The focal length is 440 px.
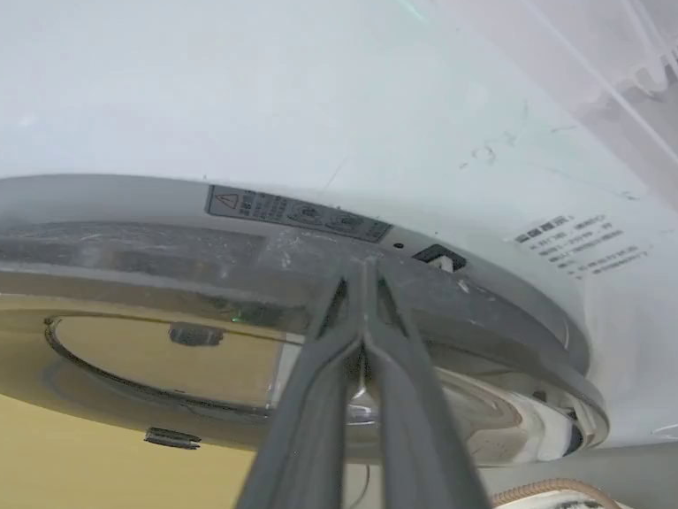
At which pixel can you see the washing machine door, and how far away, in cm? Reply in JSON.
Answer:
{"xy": [57, 273], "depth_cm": 13.5}

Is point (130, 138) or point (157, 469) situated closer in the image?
point (130, 138)

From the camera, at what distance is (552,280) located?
0.596ft

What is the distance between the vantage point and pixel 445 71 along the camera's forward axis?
105mm

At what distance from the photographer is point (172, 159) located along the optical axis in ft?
0.47

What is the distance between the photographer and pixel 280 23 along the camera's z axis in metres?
0.10

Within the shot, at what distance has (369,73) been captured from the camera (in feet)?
0.35

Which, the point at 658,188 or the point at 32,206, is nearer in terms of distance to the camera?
the point at 658,188

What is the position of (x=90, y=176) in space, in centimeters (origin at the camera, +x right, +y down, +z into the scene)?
(-8.9, -2.8, 15.7)

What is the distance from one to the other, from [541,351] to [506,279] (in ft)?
0.10

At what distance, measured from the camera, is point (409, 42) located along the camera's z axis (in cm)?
10.0

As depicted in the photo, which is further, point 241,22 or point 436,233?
point 436,233

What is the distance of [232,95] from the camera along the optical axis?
11.9 centimetres

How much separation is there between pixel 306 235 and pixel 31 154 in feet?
0.33

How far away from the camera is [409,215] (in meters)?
0.15

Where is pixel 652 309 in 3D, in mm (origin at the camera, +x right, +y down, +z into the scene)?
(148, 26, 198)

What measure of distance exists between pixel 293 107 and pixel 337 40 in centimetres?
2.4

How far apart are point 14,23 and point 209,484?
1222mm
